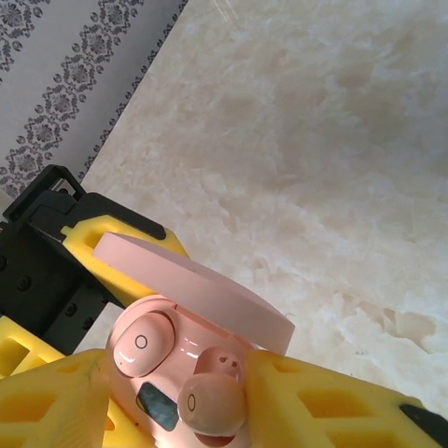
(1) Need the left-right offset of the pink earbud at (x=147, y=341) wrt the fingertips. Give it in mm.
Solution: 9 millimeters left
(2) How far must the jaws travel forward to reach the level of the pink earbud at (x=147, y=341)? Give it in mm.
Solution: about 12 millimeters
